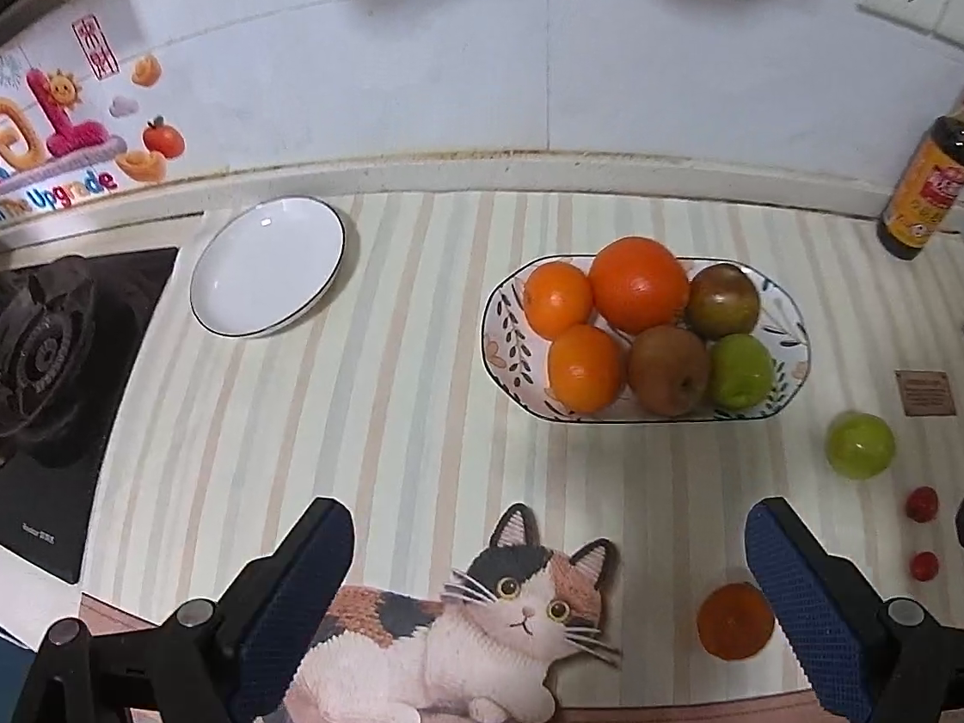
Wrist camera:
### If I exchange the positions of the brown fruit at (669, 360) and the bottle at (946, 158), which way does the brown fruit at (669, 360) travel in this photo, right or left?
right

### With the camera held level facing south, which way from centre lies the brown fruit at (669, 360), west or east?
west

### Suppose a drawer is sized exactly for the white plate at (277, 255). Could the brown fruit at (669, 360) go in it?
yes

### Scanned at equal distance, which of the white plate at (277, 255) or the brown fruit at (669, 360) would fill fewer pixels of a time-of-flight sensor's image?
the brown fruit

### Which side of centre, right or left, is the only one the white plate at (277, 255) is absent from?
right

